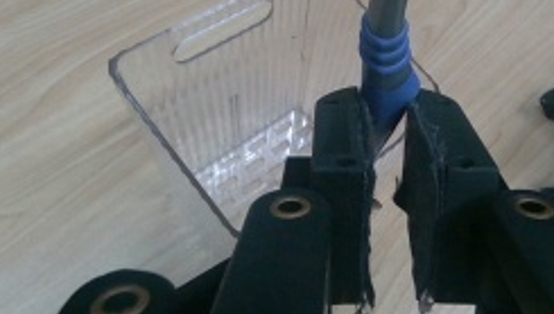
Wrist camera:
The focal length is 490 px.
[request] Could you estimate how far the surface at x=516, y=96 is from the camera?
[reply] 33.9 centimetres
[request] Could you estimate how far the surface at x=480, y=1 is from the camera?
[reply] 38.2 centimetres
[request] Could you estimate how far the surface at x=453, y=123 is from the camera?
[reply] 9.0 centimetres
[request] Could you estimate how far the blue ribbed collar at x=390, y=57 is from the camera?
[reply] 9.3 centimetres
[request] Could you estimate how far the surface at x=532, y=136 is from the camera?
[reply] 32.3 centimetres
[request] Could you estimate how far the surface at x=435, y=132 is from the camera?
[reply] 8.8 centimetres
